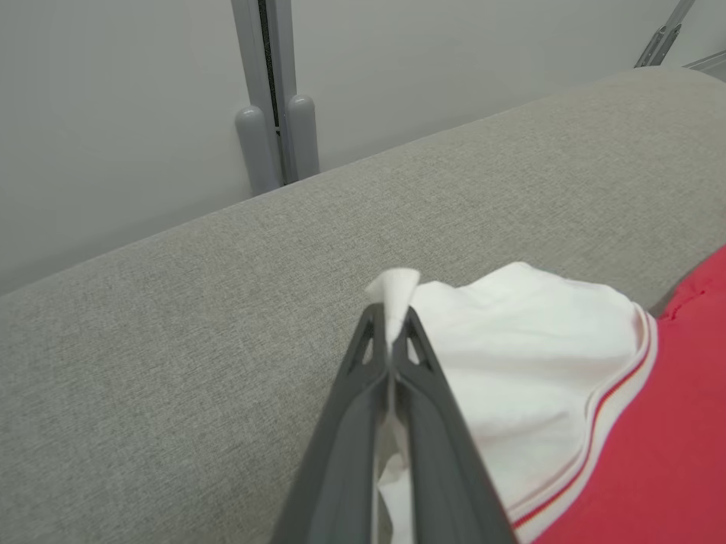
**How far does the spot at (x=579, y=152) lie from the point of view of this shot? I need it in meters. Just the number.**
0.303

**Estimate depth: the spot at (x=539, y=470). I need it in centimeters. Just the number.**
13.9

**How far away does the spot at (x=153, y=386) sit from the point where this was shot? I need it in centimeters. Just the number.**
17.2

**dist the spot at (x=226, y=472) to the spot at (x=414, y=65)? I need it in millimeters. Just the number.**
605

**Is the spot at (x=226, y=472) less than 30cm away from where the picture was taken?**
yep

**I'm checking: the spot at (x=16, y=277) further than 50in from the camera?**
nope

